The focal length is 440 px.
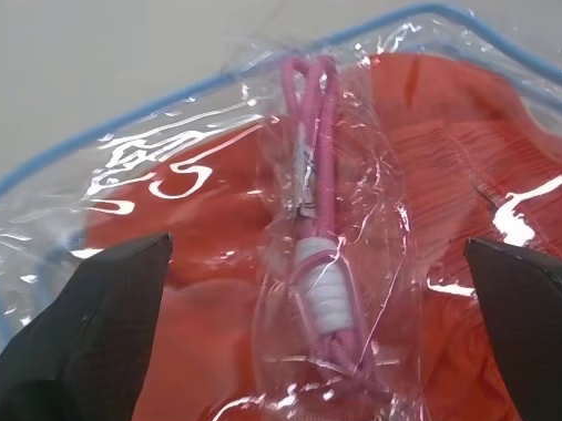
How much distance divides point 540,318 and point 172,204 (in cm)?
13.2

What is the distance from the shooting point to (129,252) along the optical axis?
81mm

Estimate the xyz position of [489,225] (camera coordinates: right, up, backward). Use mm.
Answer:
(67, -5, -138)

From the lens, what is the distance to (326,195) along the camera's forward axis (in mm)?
140

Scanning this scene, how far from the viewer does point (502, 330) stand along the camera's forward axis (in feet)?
0.276

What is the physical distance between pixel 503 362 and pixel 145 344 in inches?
2.69

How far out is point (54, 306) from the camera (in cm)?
6.8

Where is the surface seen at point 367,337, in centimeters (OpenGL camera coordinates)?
(2.2, -3.2, -10.9)

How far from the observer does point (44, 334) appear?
6.2 centimetres

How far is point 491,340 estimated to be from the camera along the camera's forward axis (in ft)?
0.291

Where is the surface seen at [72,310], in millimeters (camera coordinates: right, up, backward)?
(-31, -15, -66)

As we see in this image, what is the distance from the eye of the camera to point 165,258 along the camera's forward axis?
96 millimetres

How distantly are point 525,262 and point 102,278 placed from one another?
74 mm

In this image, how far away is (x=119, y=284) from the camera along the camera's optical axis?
7.2 centimetres

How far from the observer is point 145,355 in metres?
0.080
